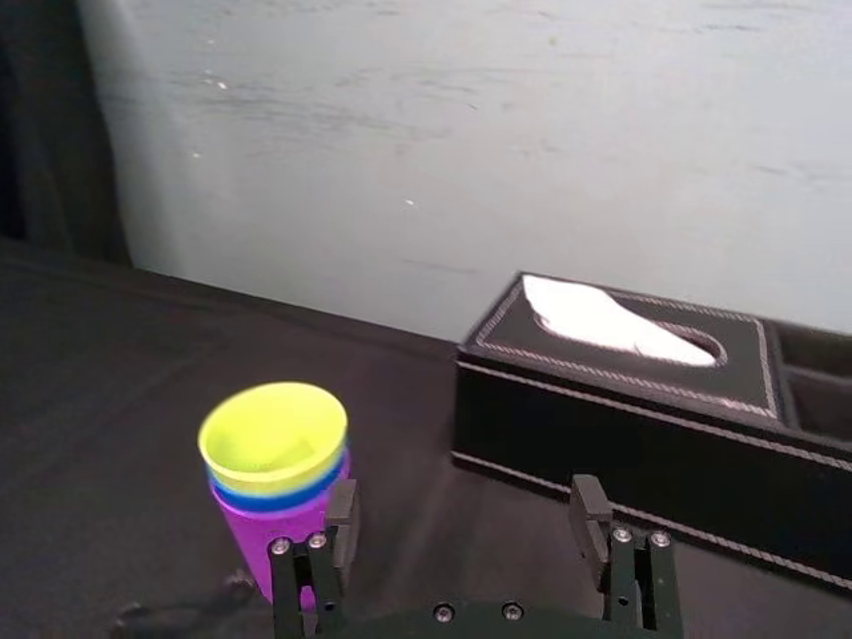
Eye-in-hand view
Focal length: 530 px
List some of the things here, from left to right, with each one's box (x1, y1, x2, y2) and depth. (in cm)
1. yellow plastic cup: [198, 382, 347, 495], 26.6 cm
2. purple plastic cup: [209, 457, 350, 610], 22.9 cm
3. black leather tissue box: [453, 274, 852, 590], 26.1 cm
4. white tissue: [523, 276, 715, 366], 32.6 cm

